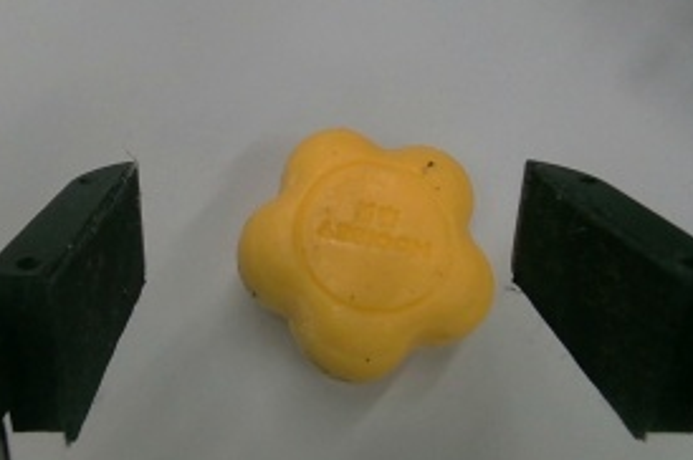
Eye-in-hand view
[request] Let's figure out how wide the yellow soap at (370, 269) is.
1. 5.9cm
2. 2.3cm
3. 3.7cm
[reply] 1.
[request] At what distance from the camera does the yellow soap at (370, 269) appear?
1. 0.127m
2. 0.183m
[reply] 1.
